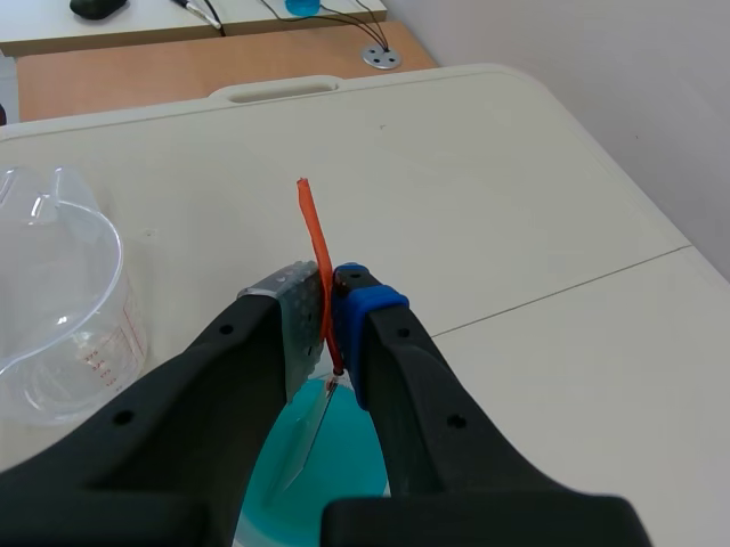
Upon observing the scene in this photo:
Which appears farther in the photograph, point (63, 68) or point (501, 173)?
point (63, 68)

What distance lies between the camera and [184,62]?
2.451 feet

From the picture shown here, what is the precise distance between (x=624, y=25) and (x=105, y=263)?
58.4 cm

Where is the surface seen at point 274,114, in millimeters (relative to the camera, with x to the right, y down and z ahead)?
(-84, -136, 385)

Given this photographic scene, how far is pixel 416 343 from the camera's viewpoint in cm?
8.7

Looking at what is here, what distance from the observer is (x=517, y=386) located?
282 millimetres

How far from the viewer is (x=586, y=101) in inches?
22.93

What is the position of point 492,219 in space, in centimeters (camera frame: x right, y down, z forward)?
(9.6, -4.1, 35.6)

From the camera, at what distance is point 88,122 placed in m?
0.35

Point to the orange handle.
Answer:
[321,256]

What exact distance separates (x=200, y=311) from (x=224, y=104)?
0.20 m

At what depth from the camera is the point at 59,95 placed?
666mm

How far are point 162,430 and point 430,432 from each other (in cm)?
3.8

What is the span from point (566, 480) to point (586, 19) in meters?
0.55

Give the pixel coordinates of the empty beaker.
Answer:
(51, 301)

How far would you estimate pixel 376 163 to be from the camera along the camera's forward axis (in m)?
0.37

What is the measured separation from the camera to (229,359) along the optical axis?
8.1cm

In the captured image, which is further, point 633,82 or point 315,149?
point 633,82

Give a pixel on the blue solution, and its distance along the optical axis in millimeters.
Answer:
(332, 472), 227 millimeters

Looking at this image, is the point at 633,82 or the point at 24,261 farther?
the point at 633,82
